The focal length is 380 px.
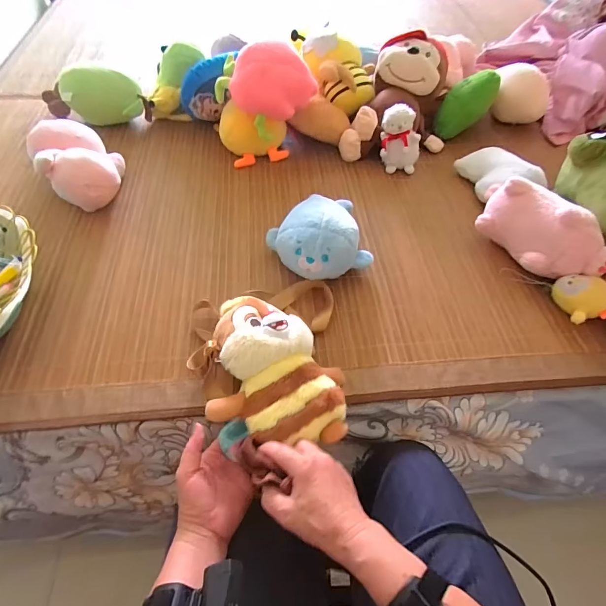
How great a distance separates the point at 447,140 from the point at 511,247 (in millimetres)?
414

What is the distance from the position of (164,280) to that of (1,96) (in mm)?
817

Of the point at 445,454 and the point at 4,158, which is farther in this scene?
the point at 4,158

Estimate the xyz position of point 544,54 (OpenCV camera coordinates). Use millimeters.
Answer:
(665, -684, 1054)

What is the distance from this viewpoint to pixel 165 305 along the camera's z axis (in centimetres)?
62.6

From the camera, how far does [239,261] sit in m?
0.690

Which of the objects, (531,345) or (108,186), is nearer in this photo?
(531,345)

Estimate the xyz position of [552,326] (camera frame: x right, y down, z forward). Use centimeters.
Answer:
(41.6, 3.9, 63.9)

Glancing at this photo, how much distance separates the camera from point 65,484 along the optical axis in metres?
0.555

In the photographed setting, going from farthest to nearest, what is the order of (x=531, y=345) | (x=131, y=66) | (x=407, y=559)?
(x=131, y=66) > (x=531, y=345) > (x=407, y=559)

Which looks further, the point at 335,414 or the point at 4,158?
the point at 4,158

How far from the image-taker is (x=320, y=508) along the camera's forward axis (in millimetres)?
371

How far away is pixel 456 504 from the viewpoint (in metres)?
0.466

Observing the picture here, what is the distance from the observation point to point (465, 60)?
1.070m

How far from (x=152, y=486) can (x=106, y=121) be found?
78.9 centimetres

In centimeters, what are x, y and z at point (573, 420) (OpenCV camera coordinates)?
(44.1, 19.1, 62.5)

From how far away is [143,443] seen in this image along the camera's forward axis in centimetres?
54.4

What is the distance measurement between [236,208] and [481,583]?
2.260 ft

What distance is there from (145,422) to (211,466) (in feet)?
0.432

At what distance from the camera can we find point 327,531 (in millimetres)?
359

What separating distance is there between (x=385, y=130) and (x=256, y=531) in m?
0.792

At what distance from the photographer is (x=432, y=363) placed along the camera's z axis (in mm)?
584

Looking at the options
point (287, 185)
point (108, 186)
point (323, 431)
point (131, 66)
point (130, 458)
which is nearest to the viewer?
point (323, 431)
